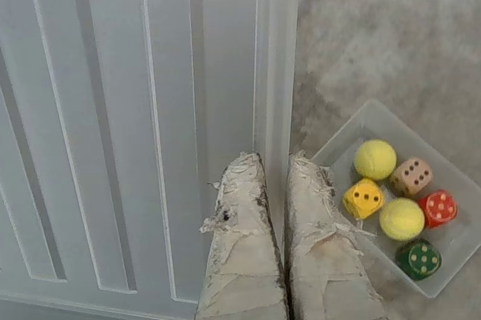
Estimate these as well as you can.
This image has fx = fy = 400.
Prompt: Someone meant to say 'the right one' of the yellow die at pixel <364, 200> and the red die at pixel <437, 204>, as the camera sees them, but said 'the left one' by mistake. Which did they intend, the red die at pixel <437, 204> or the yellow die at pixel <364, 200>?
Response: the red die

Prompt: Suppose a fan blew on the dark green die at pixel <418, 258> from the side that faces the centre of the picture. Which way would it get pushed, left or right?
Response: right

Prompt: Trimming the picture from its left side, which would disappear sooner: the yellow die at pixel <364, 200> or the red die at pixel <437, 204>?
Response: the yellow die

